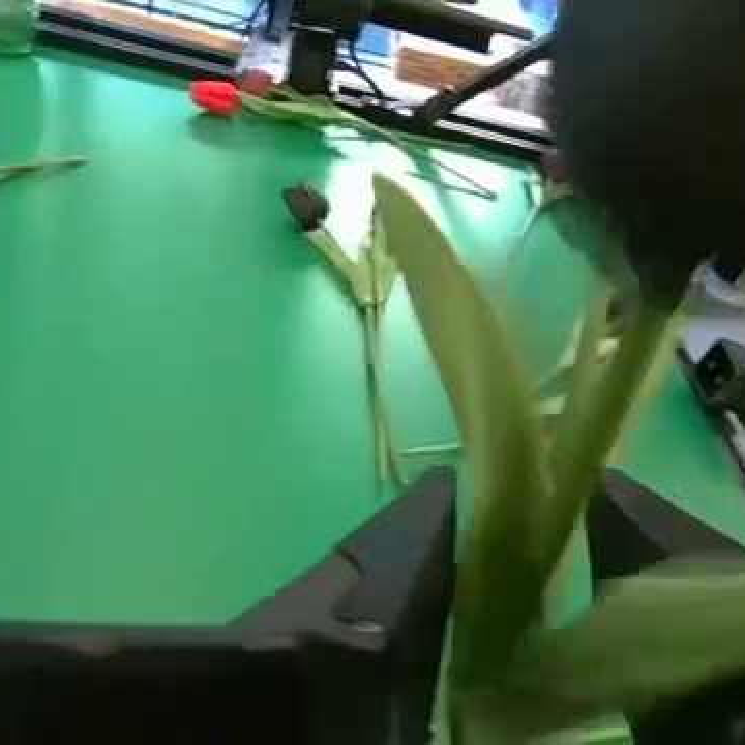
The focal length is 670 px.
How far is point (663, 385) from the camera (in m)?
0.59
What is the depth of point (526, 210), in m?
0.77
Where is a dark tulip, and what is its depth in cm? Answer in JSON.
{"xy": [305, 199], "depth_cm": 59.0}
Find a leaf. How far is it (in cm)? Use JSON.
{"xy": [686, 628], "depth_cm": 6.8}
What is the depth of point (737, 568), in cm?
6.9
